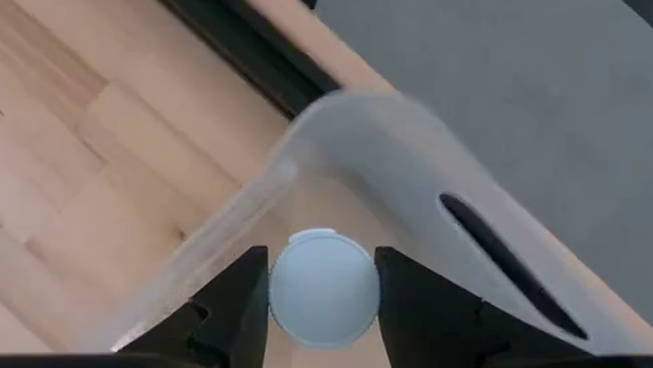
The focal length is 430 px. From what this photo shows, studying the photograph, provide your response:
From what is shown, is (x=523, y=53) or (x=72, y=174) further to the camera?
(x=523, y=53)

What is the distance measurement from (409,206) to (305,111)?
0.054 m

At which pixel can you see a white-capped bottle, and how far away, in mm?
[325, 288], 97 mm

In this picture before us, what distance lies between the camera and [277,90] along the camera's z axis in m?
0.163

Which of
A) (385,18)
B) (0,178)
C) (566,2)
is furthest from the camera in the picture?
(566,2)

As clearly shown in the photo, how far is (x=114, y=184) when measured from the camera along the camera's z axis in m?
0.166

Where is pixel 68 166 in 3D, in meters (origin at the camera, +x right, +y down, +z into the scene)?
(-0.103, -0.007, 0.163)

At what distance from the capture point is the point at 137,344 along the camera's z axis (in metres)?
0.058

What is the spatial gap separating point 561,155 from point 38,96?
1.052 m

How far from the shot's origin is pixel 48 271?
159 mm

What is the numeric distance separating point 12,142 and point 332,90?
0.128 metres

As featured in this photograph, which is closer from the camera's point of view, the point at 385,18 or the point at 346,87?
the point at 346,87

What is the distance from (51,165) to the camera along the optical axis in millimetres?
162

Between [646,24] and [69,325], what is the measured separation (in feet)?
4.267

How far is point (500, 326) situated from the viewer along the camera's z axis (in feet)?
0.222

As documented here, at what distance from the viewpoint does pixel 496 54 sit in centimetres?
100.5

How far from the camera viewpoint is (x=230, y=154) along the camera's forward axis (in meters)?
0.174

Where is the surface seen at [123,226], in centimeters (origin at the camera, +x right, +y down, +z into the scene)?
(-8.1, 1.7, 16.5)
